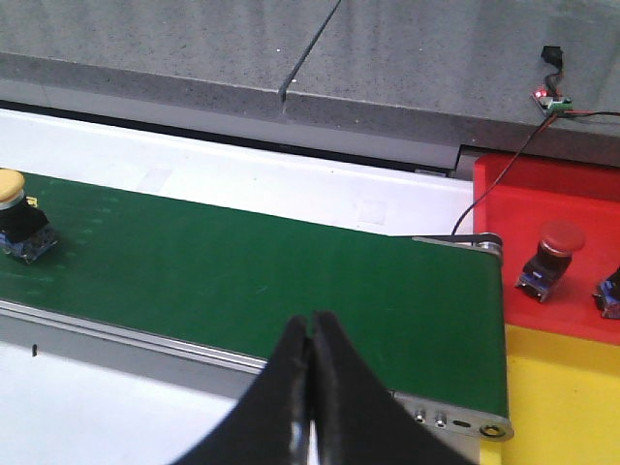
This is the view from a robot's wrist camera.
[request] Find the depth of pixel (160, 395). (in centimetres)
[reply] 39.6
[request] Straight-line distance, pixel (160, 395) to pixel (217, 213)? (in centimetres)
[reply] 16.5
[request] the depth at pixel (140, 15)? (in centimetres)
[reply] 72.9
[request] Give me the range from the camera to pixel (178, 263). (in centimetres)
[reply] 40.9
